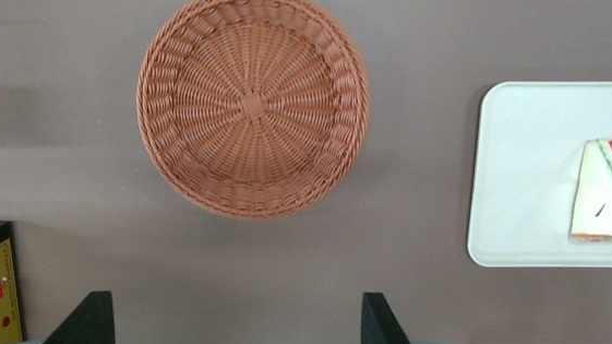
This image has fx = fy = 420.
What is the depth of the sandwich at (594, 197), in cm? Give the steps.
Physical size: about 14.4 cm
Edges: (594, 140), (594, 238)
Apparent size = 238 - 140 = 98 px
Distance from the camera = focal length * physical size / apparent size = 420 * 14.4 / 98 = 61.7 cm
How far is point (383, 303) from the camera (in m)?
0.13
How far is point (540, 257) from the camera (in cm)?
61.8
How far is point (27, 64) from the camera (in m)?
0.58
